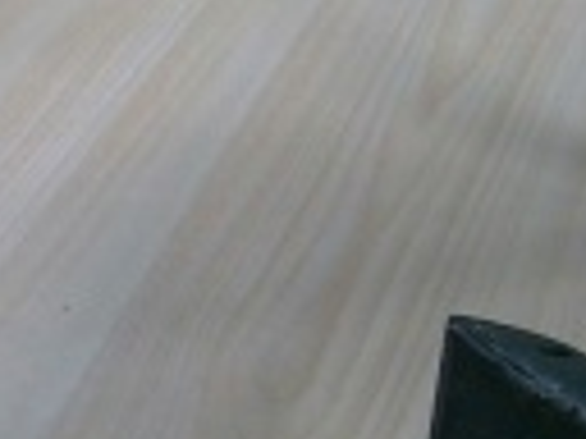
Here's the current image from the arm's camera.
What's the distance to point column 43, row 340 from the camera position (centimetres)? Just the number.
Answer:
19.1
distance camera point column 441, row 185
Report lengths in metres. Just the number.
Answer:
0.245
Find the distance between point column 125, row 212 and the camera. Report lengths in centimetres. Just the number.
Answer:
22.1
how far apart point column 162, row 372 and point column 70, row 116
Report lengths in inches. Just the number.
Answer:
3.1
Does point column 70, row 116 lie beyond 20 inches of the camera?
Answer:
No.
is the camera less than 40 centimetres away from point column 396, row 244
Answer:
Yes.
